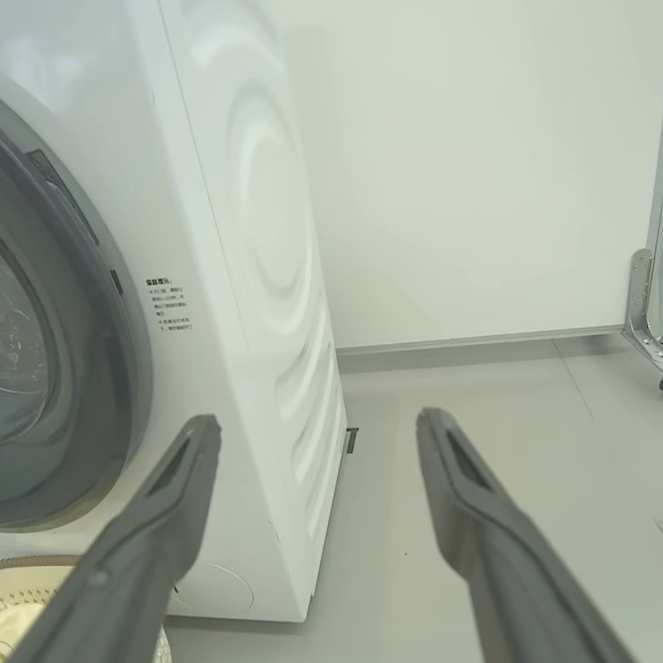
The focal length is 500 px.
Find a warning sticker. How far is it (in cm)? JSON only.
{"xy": [171, 304], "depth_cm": 40.7}
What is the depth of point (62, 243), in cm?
35.7
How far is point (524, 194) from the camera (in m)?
0.942
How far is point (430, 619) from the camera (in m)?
0.608
